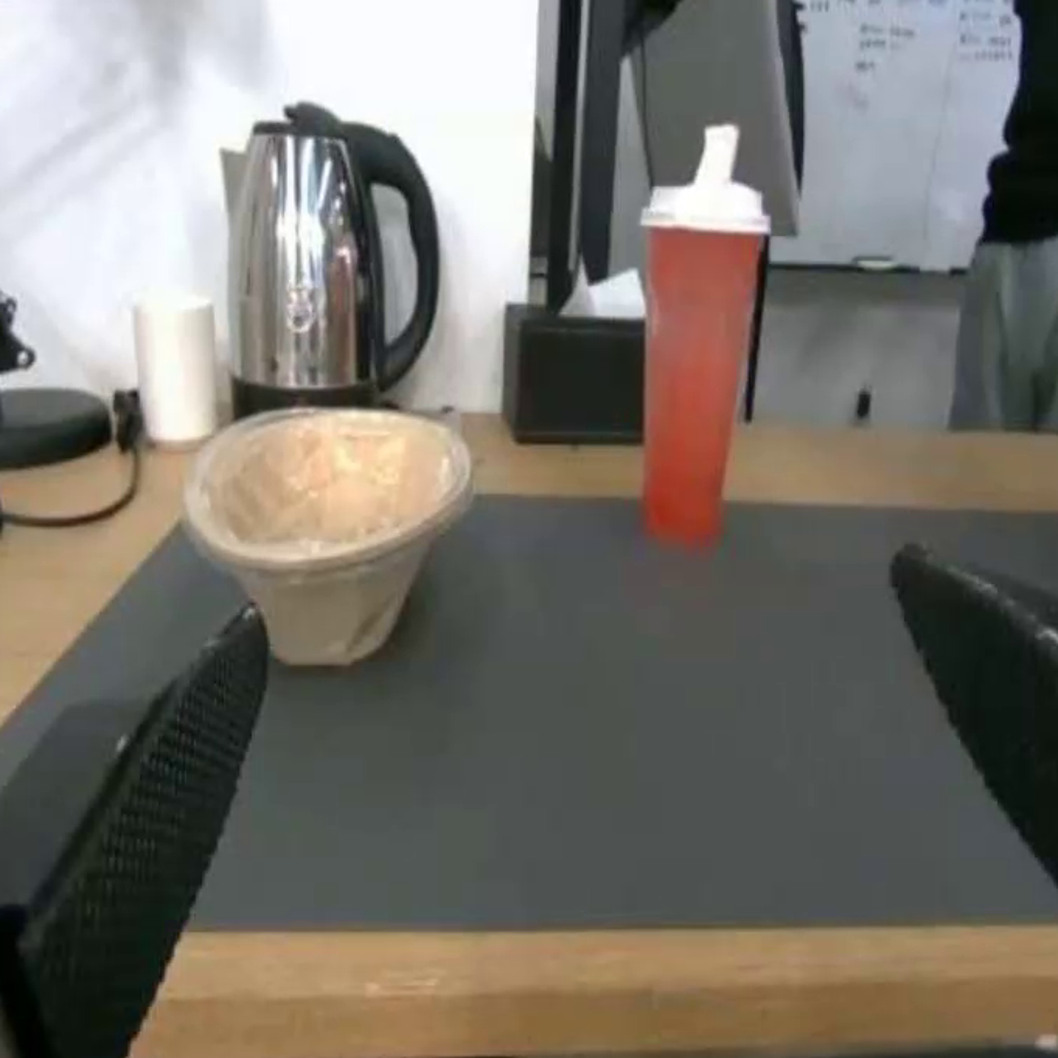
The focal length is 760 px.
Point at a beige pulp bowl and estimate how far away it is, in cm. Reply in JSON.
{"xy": [319, 504], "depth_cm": 48.8}
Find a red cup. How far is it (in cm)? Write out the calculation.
Position in the image: (701, 271)
Endpoints: (645, 383), (738, 389)
Span in the image = √((738 - 645)² + (389 - 383)²) = 93 px
Real span ≈ 6.4 cm
Depth = focal length × real span / span in the image = 760 × 6.4 / 93 = 52.3 cm
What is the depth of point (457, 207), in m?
0.833
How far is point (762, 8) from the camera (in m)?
1.536
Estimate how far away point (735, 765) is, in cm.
33.6
